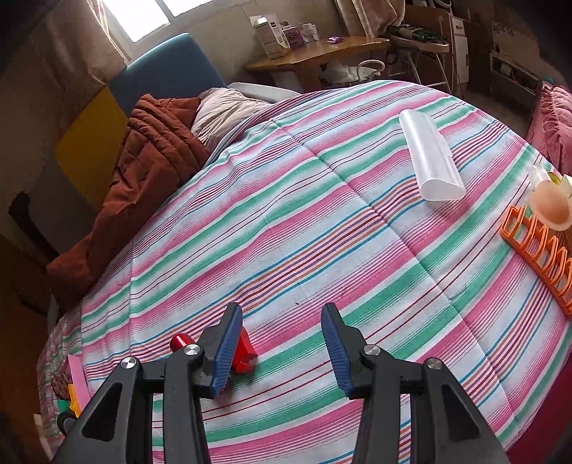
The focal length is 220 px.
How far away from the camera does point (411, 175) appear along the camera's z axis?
0.201 m

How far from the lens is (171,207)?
33.1 centimetres

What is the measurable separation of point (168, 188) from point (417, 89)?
1.698ft

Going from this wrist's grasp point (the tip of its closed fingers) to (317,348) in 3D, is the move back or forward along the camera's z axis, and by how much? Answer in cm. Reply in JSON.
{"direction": "forward", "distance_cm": 2.8}

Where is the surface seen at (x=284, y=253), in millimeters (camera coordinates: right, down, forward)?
(3, 4, 212)

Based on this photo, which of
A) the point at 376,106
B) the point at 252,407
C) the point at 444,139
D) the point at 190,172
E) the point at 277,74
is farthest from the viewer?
the point at 277,74

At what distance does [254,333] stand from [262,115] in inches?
15.05

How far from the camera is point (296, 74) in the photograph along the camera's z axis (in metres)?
0.565

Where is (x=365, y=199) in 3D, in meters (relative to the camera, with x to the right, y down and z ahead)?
(0.086, -0.051, 0.209)

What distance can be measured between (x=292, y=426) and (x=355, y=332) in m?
0.107

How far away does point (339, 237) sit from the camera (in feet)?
0.649

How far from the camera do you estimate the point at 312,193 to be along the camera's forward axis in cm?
23.8

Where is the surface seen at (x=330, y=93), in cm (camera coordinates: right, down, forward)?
(9.9, -31.3, 35.2)

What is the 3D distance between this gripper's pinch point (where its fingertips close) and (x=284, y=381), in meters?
0.072

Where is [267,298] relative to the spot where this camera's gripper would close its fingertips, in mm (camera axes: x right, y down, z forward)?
(-13, 8, 65)

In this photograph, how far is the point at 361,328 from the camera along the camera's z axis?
0.152 meters

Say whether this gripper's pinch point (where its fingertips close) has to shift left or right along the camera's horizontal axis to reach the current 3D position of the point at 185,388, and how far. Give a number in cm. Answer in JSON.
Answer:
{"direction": "left", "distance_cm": 3.2}

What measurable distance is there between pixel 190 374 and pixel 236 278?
6.16 inches

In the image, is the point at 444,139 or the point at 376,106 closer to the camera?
the point at 444,139

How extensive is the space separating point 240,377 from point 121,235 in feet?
1.071

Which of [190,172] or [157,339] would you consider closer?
[157,339]

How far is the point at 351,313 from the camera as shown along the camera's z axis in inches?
6.36

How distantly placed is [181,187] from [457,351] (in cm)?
43.9

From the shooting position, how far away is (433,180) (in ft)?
0.523

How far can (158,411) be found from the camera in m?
0.163

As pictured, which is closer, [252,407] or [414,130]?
[252,407]

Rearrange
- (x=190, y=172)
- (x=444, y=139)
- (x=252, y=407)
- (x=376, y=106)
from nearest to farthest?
(x=252, y=407) < (x=444, y=139) < (x=376, y=106) < (x=190, y=172)
